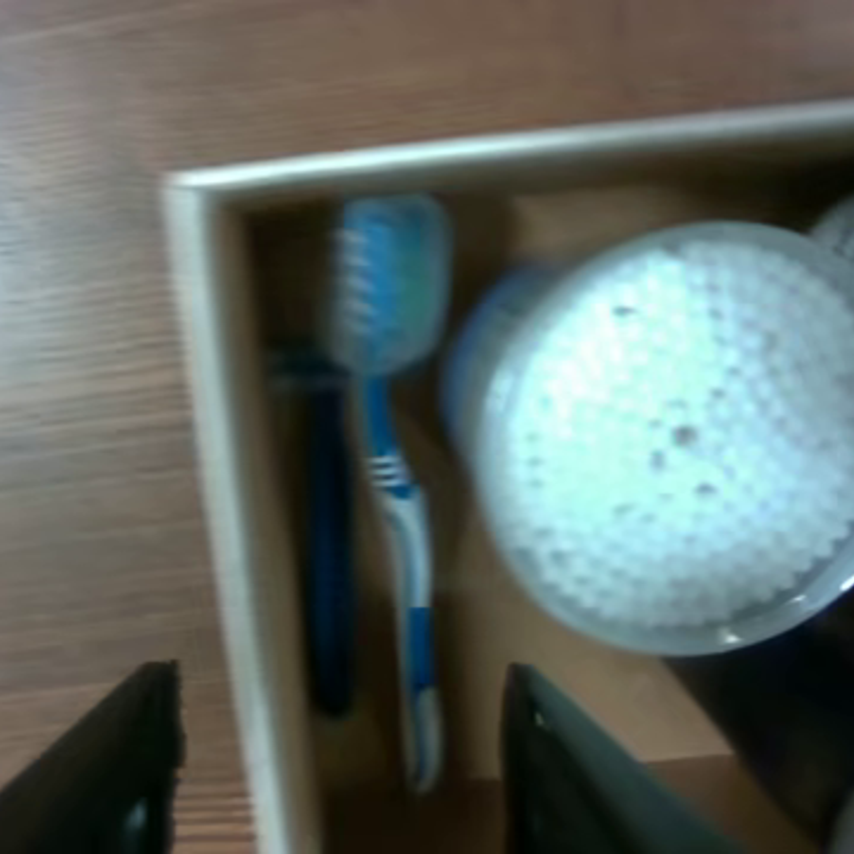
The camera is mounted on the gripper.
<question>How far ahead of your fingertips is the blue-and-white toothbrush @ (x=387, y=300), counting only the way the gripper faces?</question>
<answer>about 8.9 cm</answer>
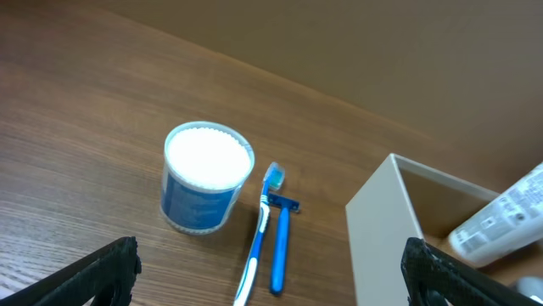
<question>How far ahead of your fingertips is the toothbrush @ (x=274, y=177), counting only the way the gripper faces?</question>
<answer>about 24.0 cm</answer>
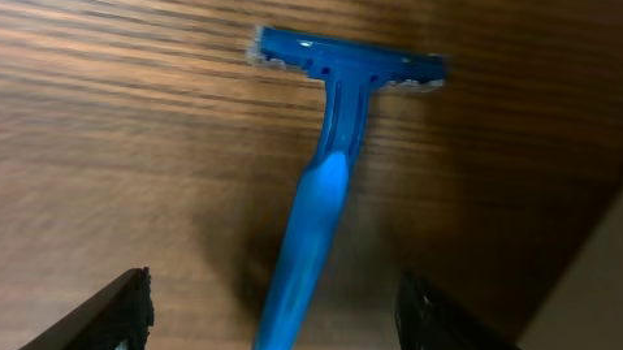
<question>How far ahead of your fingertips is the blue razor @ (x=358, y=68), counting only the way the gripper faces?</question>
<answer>about 1.8 cm</answer>
